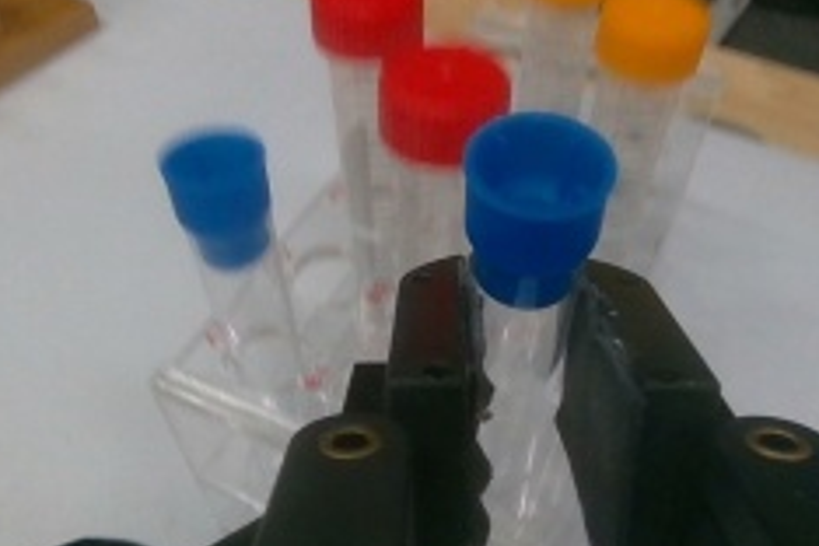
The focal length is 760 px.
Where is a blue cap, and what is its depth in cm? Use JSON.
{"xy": [540, 159], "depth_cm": 7.4}
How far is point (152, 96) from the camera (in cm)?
32.8
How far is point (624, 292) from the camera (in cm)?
9.0
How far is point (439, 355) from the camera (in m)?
0.076
